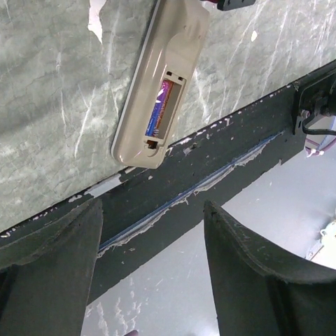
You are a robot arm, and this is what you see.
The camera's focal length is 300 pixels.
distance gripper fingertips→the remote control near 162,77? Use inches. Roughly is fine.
4 inches
